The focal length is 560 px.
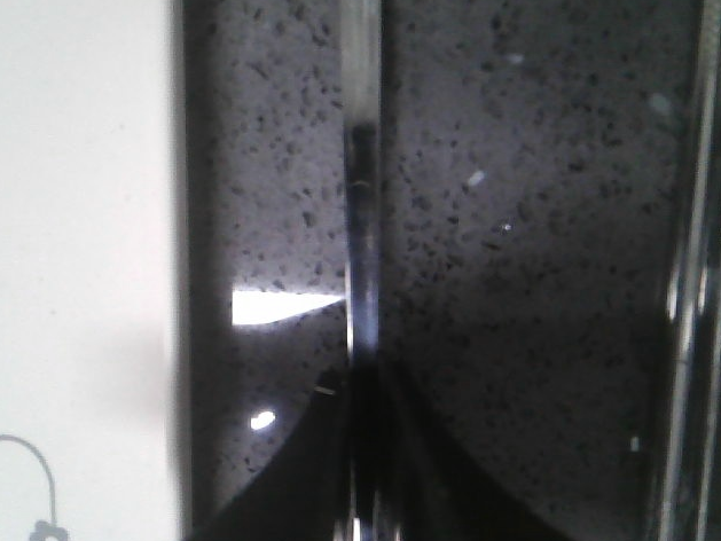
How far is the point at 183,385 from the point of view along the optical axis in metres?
0.13

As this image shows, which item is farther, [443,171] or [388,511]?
[443,171]

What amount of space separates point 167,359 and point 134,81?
61 mm

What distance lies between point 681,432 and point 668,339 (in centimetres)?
2.0

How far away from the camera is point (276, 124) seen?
121 millimetres

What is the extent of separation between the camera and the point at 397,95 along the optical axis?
117mm

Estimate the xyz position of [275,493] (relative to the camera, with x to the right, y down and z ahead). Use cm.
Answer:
(-1.1, 2.8, 7.2)

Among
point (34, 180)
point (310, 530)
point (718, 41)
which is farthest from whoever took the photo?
point (34, 180)

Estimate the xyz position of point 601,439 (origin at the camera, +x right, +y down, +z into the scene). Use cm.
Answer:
(5.1, 3.6, 12.2)

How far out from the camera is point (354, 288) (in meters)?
0.12

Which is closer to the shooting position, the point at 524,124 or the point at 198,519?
the point at 524,124

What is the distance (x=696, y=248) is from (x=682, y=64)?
1.40 inches

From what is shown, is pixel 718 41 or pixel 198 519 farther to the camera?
pixel 198 519

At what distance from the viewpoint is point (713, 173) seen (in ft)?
0.36

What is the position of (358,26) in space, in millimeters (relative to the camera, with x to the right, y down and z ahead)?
(0, -50, 115)

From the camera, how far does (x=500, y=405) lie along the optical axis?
4.87 inches

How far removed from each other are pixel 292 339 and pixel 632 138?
82 mm

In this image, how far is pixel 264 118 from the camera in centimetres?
12.1

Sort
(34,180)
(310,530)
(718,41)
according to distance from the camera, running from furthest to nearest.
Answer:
1. (34,180)
2. (718,41)
3. (310,530)

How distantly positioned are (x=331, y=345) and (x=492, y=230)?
43 millimetres

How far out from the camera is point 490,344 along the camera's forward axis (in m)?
0.12

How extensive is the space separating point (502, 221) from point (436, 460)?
56 millimetres

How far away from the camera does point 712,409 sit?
0.12 meters
